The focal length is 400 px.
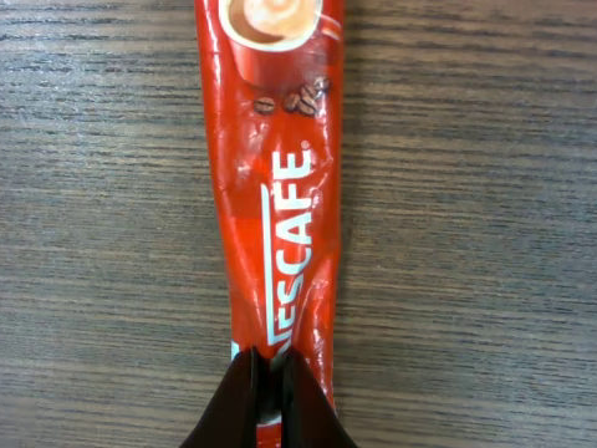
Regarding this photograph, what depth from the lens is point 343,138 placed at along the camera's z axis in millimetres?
91

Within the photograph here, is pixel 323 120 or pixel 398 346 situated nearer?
pixel 323 120

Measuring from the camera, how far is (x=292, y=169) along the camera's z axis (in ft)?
0.26

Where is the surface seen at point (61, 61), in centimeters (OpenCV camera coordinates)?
(-5.4, -3.7, 8.8)

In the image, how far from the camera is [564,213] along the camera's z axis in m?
0.10

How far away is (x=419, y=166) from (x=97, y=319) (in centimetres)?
8.9

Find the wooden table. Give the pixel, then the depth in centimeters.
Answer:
[24,249], 9.8 centimeters

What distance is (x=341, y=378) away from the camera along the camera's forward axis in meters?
0.11

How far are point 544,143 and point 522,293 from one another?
0.04 meters

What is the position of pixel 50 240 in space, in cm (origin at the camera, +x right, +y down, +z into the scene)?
(-6.3, 0.4, 9.8)

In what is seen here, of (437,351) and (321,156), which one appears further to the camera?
(437,351)

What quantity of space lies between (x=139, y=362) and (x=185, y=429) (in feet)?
0.08

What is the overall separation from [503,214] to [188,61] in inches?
3.12

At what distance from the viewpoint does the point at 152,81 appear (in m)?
0.09

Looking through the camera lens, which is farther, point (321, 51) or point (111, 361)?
point (111, 361)

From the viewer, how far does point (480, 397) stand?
107 mm

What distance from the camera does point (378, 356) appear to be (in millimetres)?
104

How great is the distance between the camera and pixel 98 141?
0.302 feet
